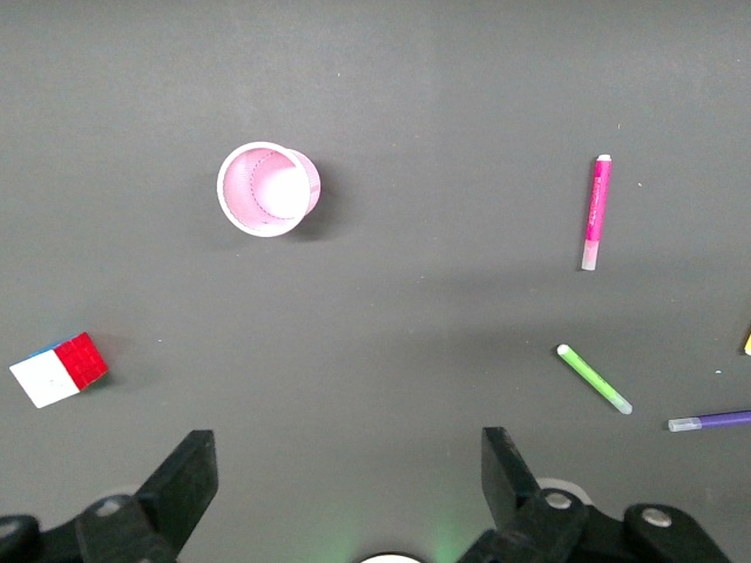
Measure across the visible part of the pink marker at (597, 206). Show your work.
Real size ~ 13.4 cm
Endpoints: (589, 270), (604, 155)
Size in pixels = sqrt((604 - 589)**2 + (270 - 155)**2) = 116 px
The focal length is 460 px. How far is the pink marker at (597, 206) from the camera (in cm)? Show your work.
Depth = focal length * real size / size in pixels = 460 * 13.4 / 116 = 53.1 cm
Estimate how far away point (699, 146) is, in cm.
51.4
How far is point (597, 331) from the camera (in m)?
0.57
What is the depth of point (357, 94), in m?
0.51
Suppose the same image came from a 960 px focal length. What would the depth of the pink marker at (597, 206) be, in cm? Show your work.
Depth = focal length * real size / size in pixels = 960 * 13.4 / 116 = 110.9 cm
